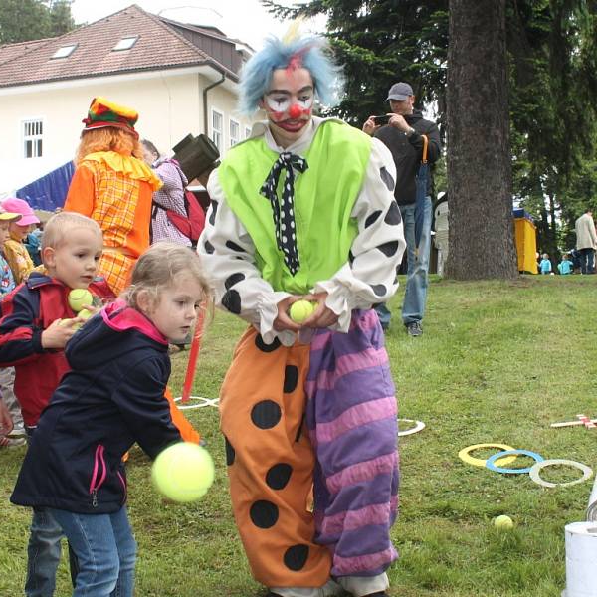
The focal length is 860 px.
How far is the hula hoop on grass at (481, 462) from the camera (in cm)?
466.4
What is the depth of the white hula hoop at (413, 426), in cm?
526.6
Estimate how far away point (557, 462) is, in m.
4.363
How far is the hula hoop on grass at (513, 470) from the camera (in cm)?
459.4
